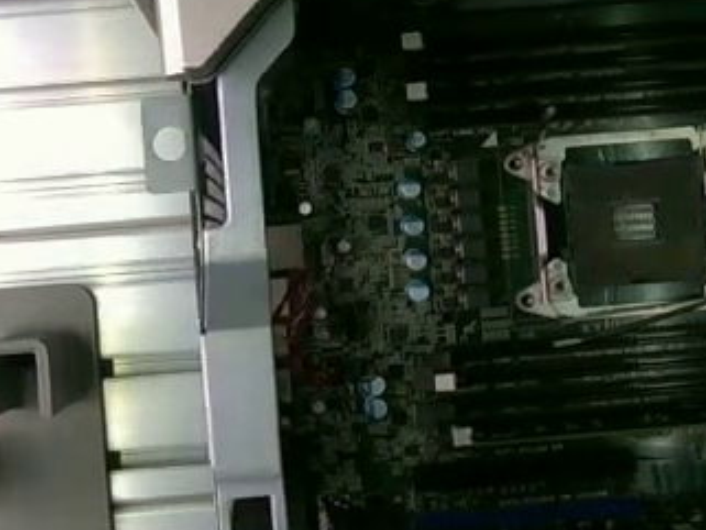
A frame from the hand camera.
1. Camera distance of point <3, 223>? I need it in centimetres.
36.4cm.
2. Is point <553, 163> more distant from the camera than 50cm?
No.
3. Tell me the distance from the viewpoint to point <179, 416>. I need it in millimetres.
370mm.
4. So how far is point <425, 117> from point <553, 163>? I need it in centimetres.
5.5cm.
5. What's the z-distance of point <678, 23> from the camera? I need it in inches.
14.3in.
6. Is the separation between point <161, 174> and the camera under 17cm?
No.
